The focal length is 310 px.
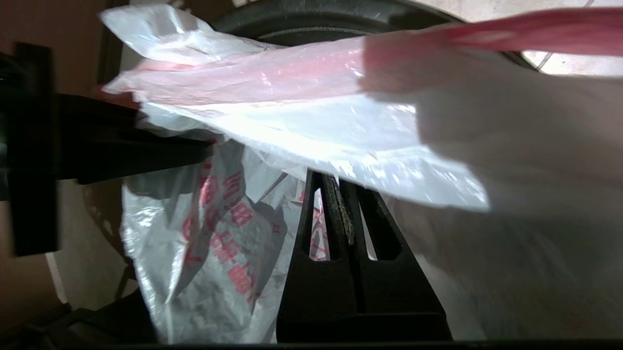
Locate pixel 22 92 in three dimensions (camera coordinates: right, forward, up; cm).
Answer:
(-12.6, 13.6, 3.6)

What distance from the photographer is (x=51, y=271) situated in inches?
35.89

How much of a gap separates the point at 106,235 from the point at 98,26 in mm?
452

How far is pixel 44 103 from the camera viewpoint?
0.460 feet

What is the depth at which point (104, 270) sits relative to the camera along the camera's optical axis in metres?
0.77

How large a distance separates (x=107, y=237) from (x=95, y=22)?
462 mm

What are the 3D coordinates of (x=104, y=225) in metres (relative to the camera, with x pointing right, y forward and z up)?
(-0.485, 0.726, -0.115)

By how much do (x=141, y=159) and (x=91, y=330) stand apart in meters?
0.46

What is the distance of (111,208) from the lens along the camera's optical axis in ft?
2.28

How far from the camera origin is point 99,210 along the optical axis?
723mm

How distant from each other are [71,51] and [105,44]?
58 millimetres

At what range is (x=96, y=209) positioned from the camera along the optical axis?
72.9cm

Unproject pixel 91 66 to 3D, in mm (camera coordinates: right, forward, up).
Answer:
(-412, 581, 205)

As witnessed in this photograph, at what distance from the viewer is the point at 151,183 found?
0.19 meters

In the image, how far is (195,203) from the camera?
0.20 metres

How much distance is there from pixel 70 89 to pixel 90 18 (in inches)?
5.29

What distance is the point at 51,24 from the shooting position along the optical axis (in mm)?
493
